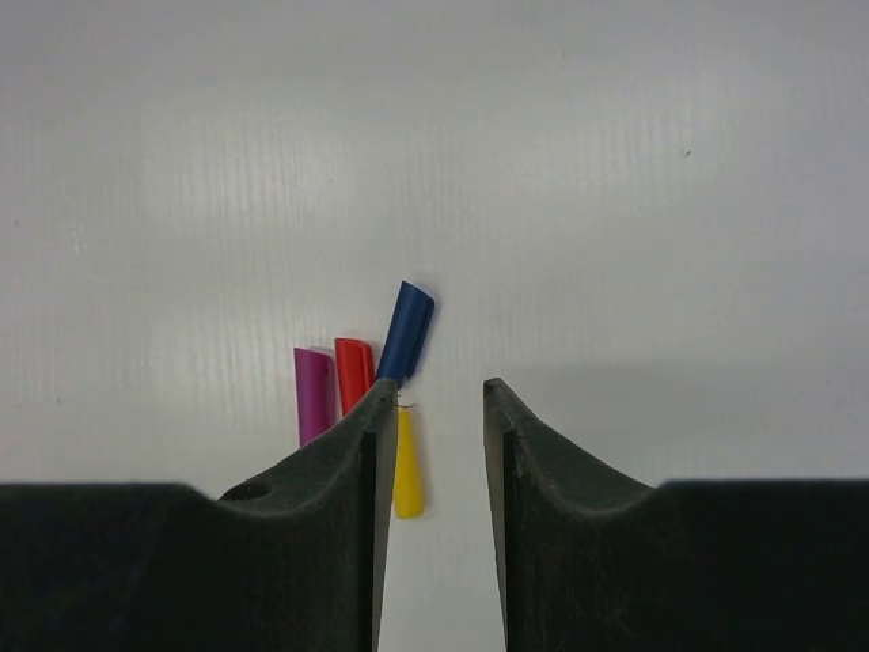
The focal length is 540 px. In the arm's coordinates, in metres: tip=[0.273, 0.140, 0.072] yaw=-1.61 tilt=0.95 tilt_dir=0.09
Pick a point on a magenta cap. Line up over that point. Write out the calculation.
Magenta cap: at (315, 367)
Going straight down, the gripper lands at: (468, 381)
Error right in the picture ≈ -0.059 m
Error up in the picture ≈ 0.006 m
Picture right, in the arm's axes = (cos(yaw), sin(yaw)) = (cos(-1.61), sin(-1.61)) = (-0.039, -0.999)
Picture up, in the arm's axes = (-sin(yaw), cos(yaw)) = (0.999, -0.039)
Move = error right × picture right + error up × picture up = -0.059 × (-0.039, -0.999) + 0.006 × (0.999, -0.039) = (0.008, 0.059) m
Goal = tip + move = (0.273, 0.140) + (0.008, 0.059) = (0.281, 0.199) m
Distance to move = √(0.008² + 0.059²) = 0.060 m
Lined up already (within 0.02 m)? 0.060 ≥ 0.02, so no
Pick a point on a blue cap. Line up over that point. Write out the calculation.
Blue cap: at (414, 306)
Going straight down, the gripper lands at: (468, 381)
Error right in the picture ≈ -0.018 m
Error up in the picture ≈ 0.029 m
Picture right, in the arm's axes = (cos(yaw), sin(yaw)) = (cos(-1.61), sin(-1.61)) = (-0.039, -0.999)
Picture up, in the arm's axes = (-sin(yaw), cos(yaw)) = (0.999, -0.039)
Move = error right × picture right + error up × picture up = -0.018 × (-0.039, -0.999) + 0.029 × (0.999, -0.039) = (0.030, 0.017) m
Goal = tip + move = (0.273, 0.140) + (0.030, 0.017) = (0.303, 0.157) m
Distance to move = √(0.030² + 0.017²) = 0.034 m
Lined up already (within 0.02 m)? 0.034 ≥ 0.02, so no
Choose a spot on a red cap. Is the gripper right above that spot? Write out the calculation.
Red cap: at (355, 356)
Going straight down, the gripper lands at: (468, 381)
Error right in the picture ≈ -0.042 m
Error up in the picture ≈ 0.010 m
Picture right, in the arm's axes = (cos(yaw), sin(yaw)) = (cos(-1.61), sin(-1.61)) = (-0.039, -0.999)
Picture up, in the arm's axes = (-sin(yaw), cos(yaw)) = (0.999, -0.039)
Move = error right × picture right + error up × picture up = -0.042 × (-0.039, -0.999) + 0.010 × (0.999, -0.039) = (0.012, 0.042) m
Goal = tip + move = (0.273, 0.140) + (0.012, 0.042) = (0.285, 0.182) m
Distance to move = √(0.012² + 0.042²) = 0.044 m
Lined up (within 0.02 m)? 0.044 ≥ 0.02, so no
